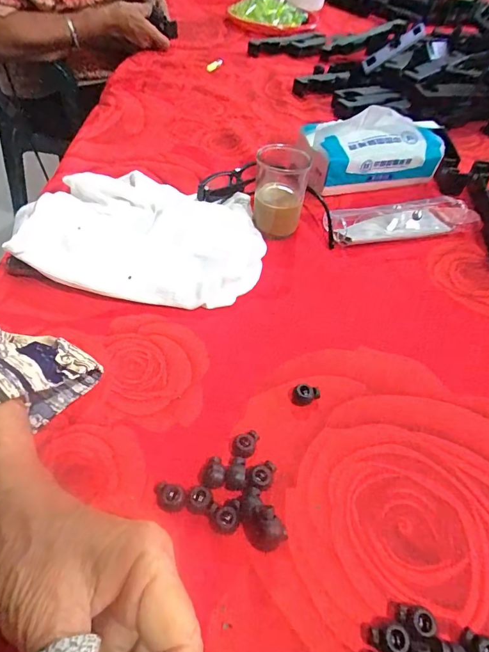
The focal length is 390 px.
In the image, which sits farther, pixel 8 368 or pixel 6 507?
pixel 8 368

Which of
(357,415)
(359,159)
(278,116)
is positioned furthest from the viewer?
(278,116)

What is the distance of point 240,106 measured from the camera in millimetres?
632

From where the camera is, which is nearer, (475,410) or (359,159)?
(475,410)

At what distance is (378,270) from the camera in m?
0.390

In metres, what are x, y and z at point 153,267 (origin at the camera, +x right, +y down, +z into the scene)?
(-0.081, -0.051, 0.346)

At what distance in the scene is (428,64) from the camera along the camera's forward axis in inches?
25.80

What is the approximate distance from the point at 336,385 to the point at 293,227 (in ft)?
0.584

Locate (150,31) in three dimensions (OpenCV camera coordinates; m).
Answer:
(-0.178, -0.560, 0.747)

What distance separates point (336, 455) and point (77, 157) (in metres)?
0.476

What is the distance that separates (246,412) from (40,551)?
6.06 inches

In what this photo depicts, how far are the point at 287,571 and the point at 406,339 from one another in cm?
20.3

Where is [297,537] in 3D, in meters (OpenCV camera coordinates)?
(0.031, 0.126, 0.232)

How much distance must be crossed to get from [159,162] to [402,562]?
49.0cm

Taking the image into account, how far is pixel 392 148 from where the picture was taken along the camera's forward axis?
17.83 inches

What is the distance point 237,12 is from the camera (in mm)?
908

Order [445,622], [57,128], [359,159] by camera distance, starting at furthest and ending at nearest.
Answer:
[57,128]
[359,159]
[445,622]

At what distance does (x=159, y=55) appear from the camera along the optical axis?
762mm

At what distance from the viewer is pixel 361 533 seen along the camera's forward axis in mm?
235

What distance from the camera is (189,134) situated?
1.834 feet

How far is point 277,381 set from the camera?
301mm

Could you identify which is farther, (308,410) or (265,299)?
(265,299)

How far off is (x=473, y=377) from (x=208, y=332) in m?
0.213
